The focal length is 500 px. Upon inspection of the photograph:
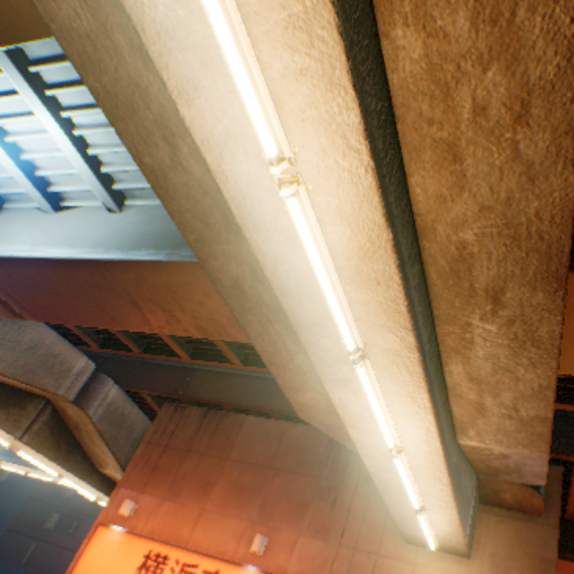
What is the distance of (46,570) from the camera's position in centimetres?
4253

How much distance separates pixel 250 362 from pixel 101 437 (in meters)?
7.33

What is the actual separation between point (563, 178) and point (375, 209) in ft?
5.11

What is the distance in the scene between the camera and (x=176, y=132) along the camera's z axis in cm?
530

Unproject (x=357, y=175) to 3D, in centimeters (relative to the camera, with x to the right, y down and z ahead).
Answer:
(57, -85, 401)

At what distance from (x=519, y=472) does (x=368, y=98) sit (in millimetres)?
8277

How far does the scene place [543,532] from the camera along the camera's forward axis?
1018cm

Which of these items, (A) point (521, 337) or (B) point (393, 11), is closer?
(B) point (393, 11)

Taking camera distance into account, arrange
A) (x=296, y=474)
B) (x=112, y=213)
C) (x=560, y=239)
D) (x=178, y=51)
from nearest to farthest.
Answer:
(x=178, y=51)
(x=560, y=239)
(x=112, y=213)
(x=296, y=474)

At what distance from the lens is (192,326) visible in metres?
9.98

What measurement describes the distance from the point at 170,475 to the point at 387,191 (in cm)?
1318

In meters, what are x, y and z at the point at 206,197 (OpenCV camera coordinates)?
(-0.84, -0.95, 5.83)

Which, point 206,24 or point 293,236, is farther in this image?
point 293,236

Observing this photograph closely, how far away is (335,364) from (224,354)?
8.51 metres

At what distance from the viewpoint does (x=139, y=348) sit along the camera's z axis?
15.4 m

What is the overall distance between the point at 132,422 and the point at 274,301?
13958 millimetres

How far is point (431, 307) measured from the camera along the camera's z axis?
5711mm

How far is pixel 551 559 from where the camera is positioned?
975 centimetres

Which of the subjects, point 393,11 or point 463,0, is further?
point 393,11

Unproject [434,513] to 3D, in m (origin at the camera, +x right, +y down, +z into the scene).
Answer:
(2.84, 4.36, 8.99)

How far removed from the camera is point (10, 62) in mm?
8490

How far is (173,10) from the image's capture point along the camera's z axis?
3.65 metres

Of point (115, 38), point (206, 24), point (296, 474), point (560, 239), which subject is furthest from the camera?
point (296, 474)
